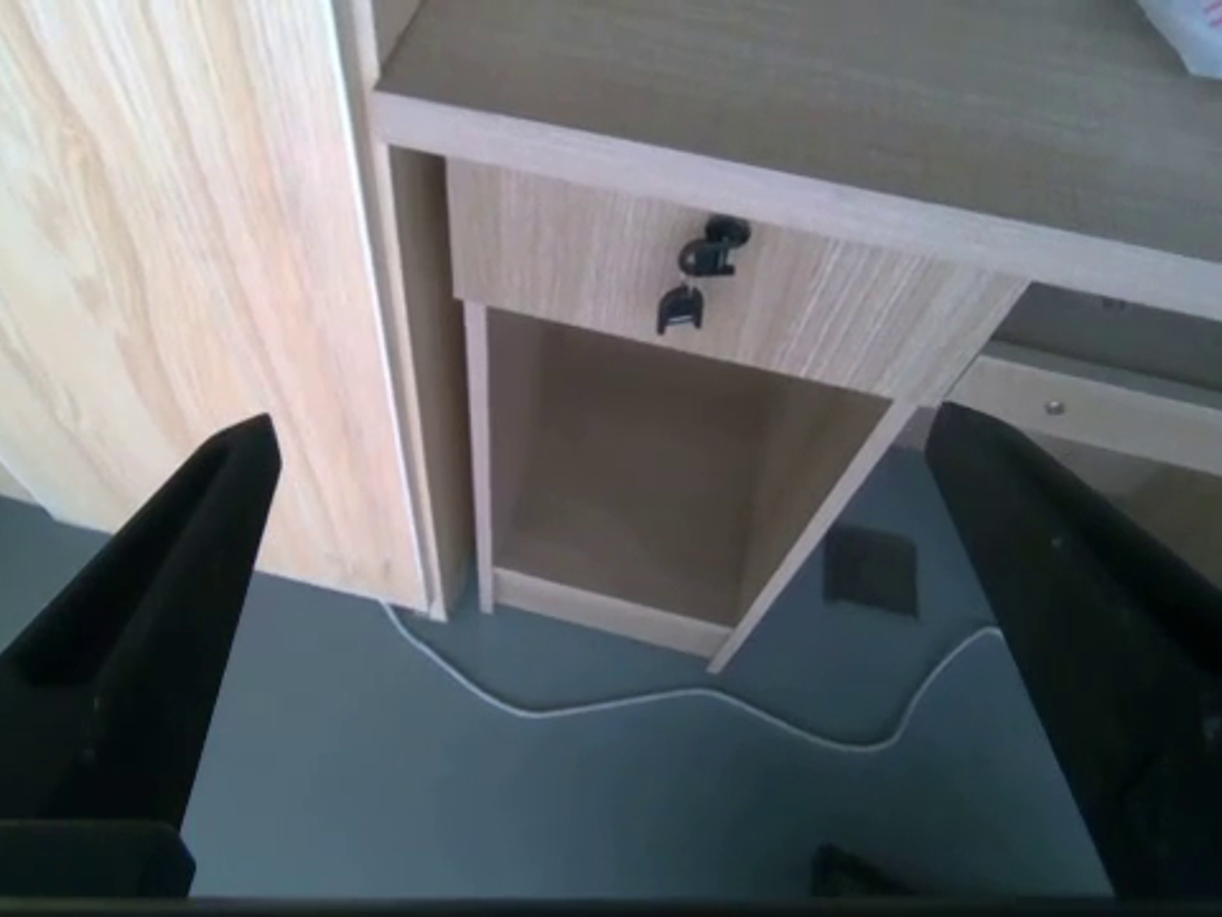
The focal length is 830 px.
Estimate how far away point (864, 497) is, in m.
1.138
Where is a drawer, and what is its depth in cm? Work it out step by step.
Pixel: (841, 314)
Endpoints: (451, 231), (982, 343)
Apparent size = √((982 − 451)² + (343 − 231)²) = 543 px
Real size ≈ 29.5 cm
Distance = focal length × real size ÷ apparent size = 830 × 29.5 ÷ 543 = 45.1 cm
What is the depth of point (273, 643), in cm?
100.5
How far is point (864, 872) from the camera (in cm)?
90.2
